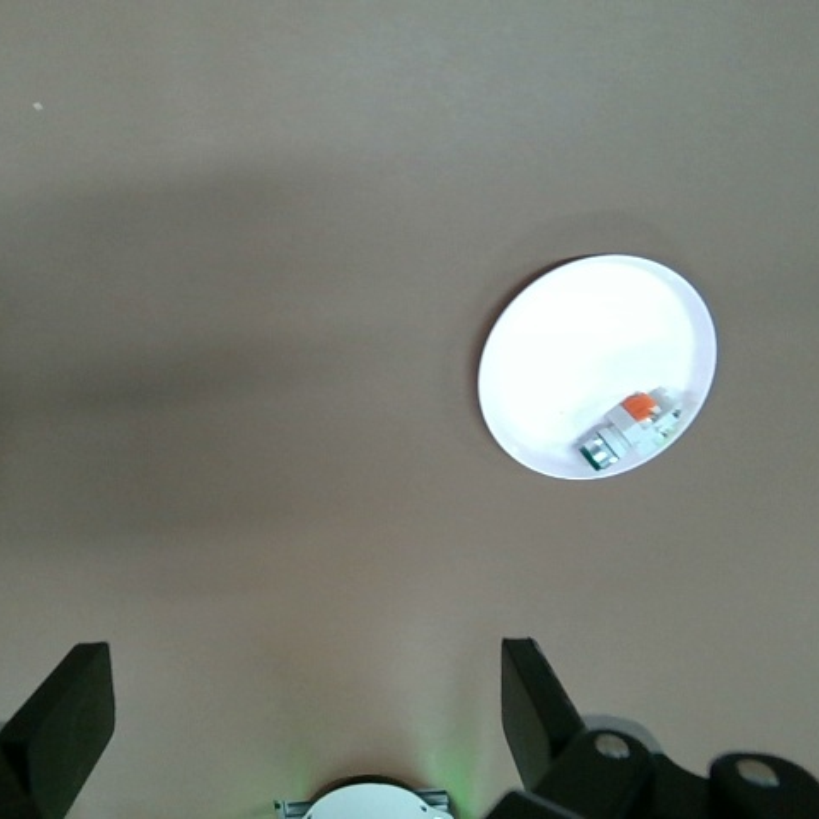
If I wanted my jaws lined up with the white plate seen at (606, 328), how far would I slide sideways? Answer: Right by 214 mm.
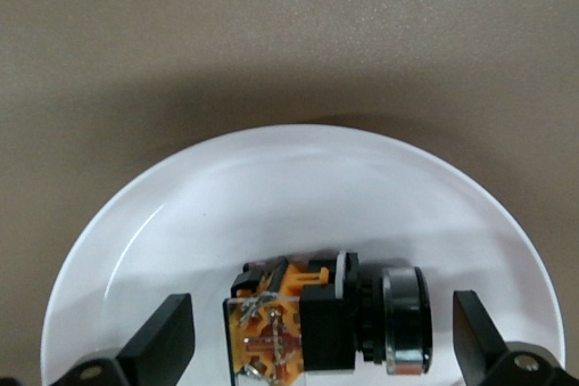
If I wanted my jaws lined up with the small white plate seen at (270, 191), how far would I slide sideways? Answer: Left by 18 mm.
